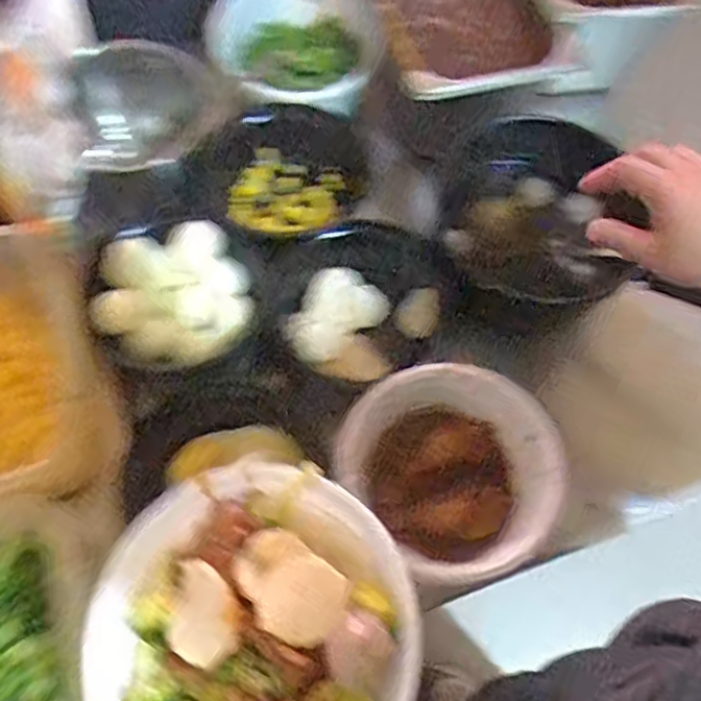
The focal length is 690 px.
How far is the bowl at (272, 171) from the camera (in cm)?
72.9
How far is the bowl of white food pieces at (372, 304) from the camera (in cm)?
67.4
